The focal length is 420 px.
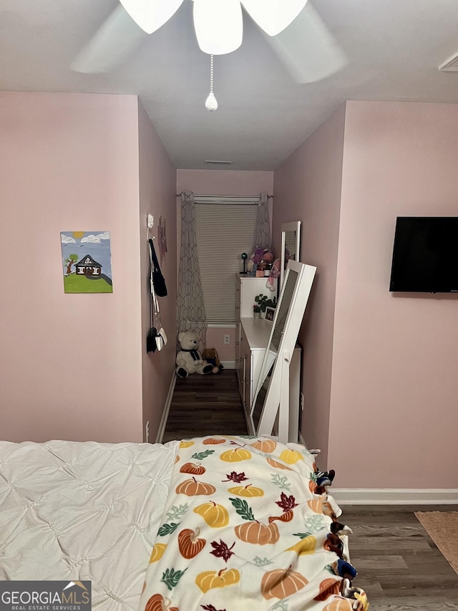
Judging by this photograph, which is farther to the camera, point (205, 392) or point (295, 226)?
point (205, 392)

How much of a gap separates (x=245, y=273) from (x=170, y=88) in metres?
3.03

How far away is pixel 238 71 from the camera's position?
6.57 ft

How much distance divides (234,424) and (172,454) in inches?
82.2

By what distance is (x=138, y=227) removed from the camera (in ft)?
8.30

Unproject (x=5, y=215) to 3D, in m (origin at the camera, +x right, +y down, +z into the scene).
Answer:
(-1.31, -0.52, 2.49)

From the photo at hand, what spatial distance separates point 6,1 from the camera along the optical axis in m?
1.41

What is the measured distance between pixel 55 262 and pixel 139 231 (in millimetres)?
532

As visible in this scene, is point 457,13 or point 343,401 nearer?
point 457,13

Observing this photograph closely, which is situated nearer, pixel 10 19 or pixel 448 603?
pixel 10 19

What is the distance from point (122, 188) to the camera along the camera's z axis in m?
2.50

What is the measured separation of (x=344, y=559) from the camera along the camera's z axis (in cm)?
136

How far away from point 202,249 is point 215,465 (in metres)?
3.80

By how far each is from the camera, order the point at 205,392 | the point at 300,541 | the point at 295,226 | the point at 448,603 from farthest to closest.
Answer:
1. the point at 205,392
2. the point at 295,226
3. the point at 448,603
4. the point at 300,541

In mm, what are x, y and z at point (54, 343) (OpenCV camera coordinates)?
(-1073, 234, 2613)

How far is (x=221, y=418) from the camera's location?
4.06m

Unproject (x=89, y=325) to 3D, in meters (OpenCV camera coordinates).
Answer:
(-0.86, 0.12, 2.61)

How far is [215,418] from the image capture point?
13.3ft

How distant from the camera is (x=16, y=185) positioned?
246 cm

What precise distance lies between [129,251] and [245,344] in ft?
6.31

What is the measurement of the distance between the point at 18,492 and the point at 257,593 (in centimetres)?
101

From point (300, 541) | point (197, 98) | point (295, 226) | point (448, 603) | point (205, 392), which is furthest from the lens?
point (205, 392)

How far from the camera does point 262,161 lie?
4406 mm
